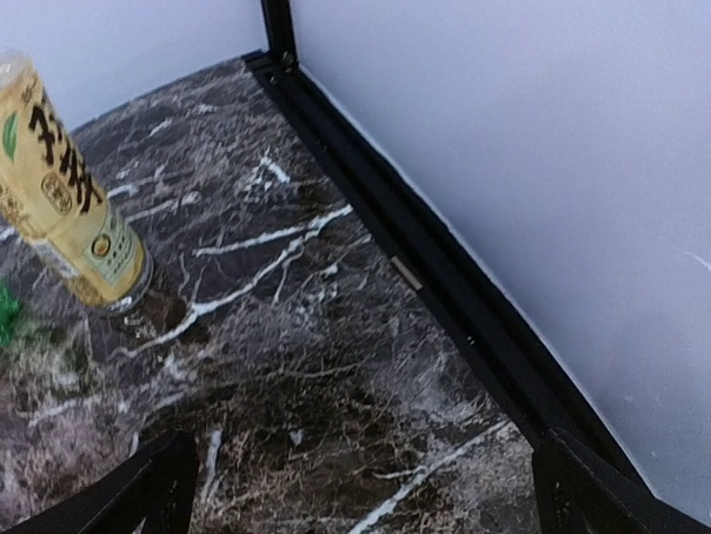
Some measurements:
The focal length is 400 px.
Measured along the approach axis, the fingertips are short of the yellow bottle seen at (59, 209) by 3.9 inches.
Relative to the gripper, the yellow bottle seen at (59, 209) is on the left.
